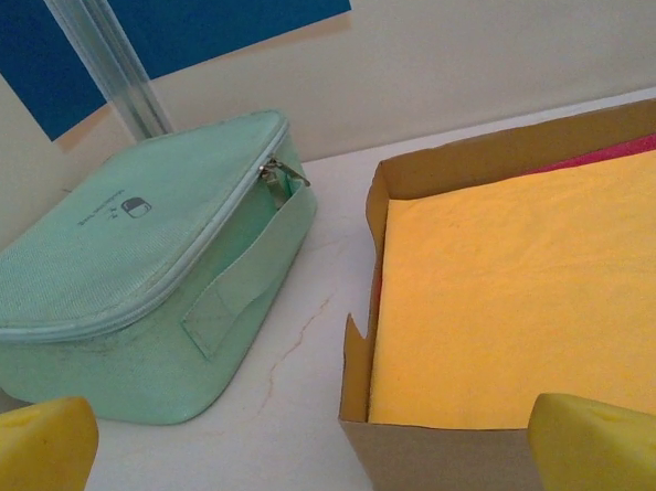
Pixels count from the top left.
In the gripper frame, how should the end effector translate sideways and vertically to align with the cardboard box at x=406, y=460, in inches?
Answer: It's 1.5in right and 2.8in down.
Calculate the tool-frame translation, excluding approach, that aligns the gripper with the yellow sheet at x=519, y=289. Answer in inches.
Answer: Move 4.4in right and 1.6in down.
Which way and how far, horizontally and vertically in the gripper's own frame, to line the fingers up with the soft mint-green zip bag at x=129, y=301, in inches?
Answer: It's 3.5in left and 1.7in down.
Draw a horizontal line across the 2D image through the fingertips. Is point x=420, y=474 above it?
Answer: No.
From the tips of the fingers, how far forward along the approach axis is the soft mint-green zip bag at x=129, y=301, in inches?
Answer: Roughly 4.6in ahead of the tips.
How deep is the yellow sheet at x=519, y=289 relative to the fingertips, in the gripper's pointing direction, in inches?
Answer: That'd be 5.0in.
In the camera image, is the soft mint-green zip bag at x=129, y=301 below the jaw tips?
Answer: No.
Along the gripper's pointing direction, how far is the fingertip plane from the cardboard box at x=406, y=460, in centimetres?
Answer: 4.8cm.
